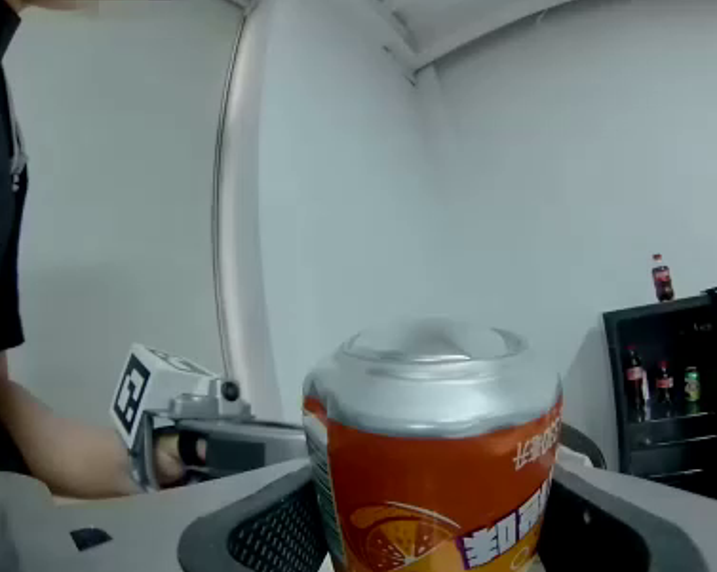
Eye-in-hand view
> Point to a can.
x=428, y=485
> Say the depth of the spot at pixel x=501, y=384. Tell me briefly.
Around 58 mm.
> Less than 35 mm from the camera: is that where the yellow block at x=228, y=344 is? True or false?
I can't tell, because I don't see any yellow block.
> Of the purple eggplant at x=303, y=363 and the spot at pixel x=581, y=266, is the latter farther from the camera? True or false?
This photo doesn't show any purple eggplant.
